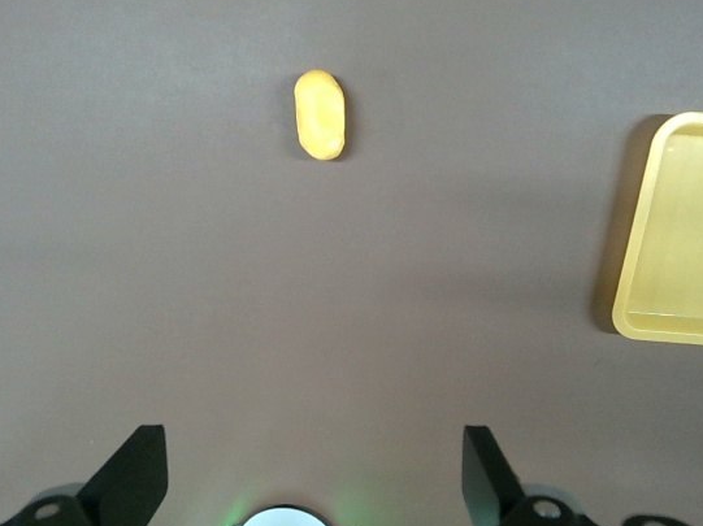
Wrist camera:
camera-to-oblong potato seen at x=320, y=114 distance: 524 mm
Euclidean the surface at x=131, y=47–the oblong potato seen at x=320, y=114: 239 mm
more distant of the surface at x=678, y=155 / the surface at x=490, y=414: the surface at x=490, y=414
the surface at x=20, y=103 distance from lens: 591 mm
